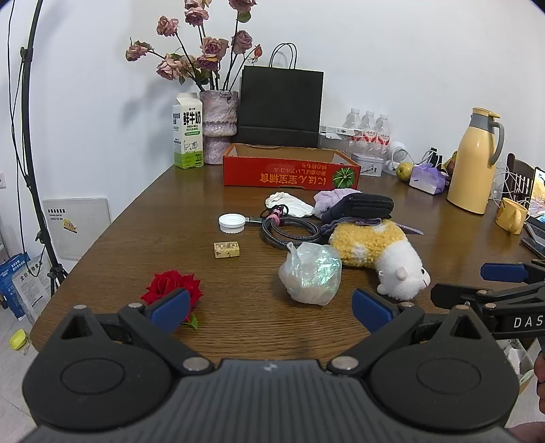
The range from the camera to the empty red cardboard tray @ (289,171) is 570 mm.
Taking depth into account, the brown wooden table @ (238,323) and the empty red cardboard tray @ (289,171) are 415 mm apart.
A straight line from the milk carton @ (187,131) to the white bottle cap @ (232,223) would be 452 mm long.
